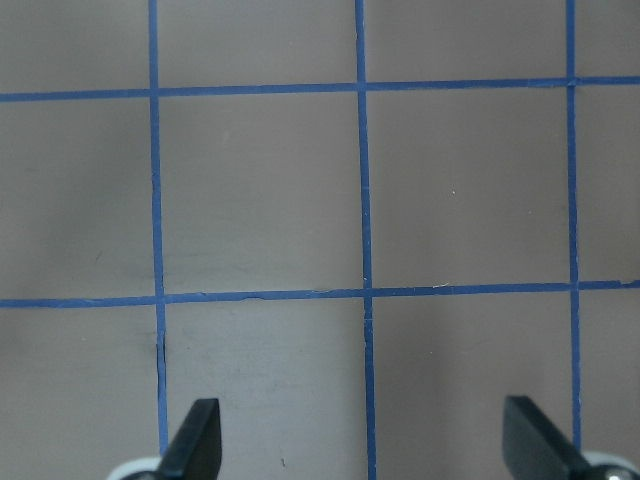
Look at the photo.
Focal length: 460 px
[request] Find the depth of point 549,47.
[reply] 53.6 cm
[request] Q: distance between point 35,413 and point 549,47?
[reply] 73.3 cm
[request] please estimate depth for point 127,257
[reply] 53.4 cm
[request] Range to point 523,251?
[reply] 53.7 cm
